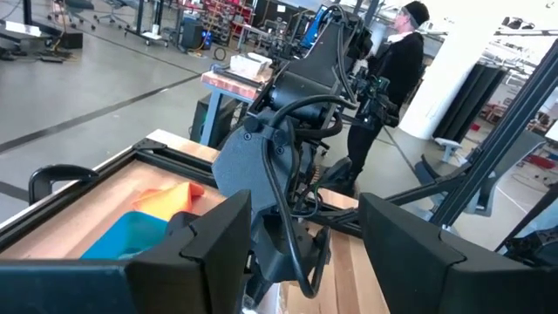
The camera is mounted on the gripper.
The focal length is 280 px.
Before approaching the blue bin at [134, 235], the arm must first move 24.1 centimetres left and 20.7 centimetres down.
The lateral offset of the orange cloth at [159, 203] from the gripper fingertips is 22.2 centimetres left.
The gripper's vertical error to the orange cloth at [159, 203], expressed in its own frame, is 18.5 centimetres down.
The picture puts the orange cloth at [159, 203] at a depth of 49.0 centimetres.
